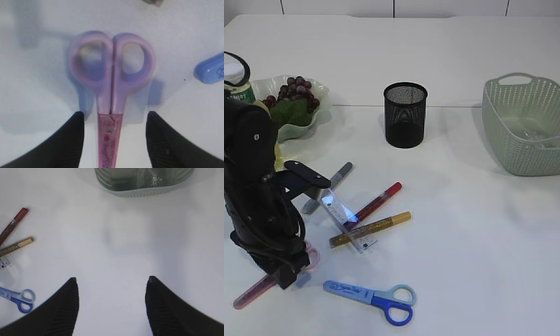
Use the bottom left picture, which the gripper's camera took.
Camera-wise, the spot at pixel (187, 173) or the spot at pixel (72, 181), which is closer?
spot at pixel (187, 173)

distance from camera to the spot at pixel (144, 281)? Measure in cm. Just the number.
34.9

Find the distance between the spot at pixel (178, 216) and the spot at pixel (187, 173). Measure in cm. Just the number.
9.1

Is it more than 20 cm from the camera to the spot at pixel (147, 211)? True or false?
true

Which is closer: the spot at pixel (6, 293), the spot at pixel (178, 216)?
spot at pixel (178, 216)

